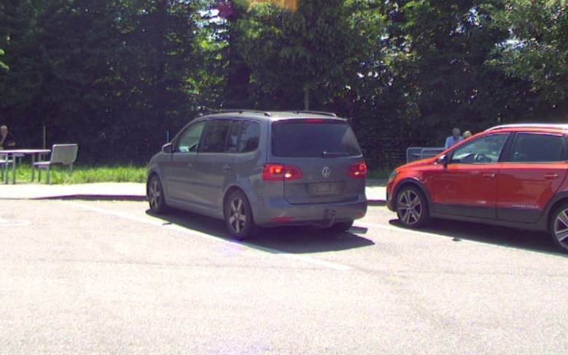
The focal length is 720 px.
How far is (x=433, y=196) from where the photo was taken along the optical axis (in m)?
10.3

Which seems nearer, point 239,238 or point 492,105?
point 239,238

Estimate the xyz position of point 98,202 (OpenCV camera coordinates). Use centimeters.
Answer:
(-332, 42, 1259)

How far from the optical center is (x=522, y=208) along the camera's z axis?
9.13 metres

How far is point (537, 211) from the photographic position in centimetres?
903

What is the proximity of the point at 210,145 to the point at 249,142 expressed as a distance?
0.98 m

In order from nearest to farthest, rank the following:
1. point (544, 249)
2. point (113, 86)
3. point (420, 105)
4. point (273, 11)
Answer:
1. point (544, 249)
2. point (273, 11)
3. point (420, 105)
4. point (113, 86)

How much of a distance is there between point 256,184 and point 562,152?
144 inches

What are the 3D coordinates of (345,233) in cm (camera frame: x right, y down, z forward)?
(79, 71, 971)

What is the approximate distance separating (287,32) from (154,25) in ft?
35.9

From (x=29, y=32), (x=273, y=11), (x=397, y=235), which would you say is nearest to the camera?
(x=397, y=235)

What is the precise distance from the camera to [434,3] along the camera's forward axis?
2616cm

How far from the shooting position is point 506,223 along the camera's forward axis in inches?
370

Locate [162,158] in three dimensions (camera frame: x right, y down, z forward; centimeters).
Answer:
(-192, -29, 1112)

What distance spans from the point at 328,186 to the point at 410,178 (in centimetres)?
194

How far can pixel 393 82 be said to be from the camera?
24871 mm

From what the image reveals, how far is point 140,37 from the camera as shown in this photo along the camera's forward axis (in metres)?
28.0

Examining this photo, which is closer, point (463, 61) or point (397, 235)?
point (397, 235)

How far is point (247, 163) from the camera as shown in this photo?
9.05 meters

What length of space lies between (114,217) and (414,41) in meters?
19.0

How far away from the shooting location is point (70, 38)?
2554 centimetres

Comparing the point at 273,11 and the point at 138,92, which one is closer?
the point at 273,11

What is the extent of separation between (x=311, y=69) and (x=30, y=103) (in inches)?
552
